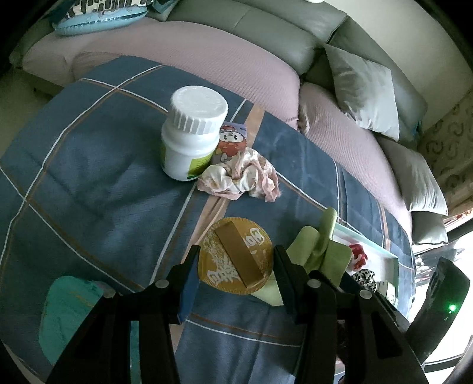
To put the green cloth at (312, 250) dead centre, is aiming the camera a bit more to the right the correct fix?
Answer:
yes
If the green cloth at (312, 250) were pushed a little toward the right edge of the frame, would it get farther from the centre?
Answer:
yes
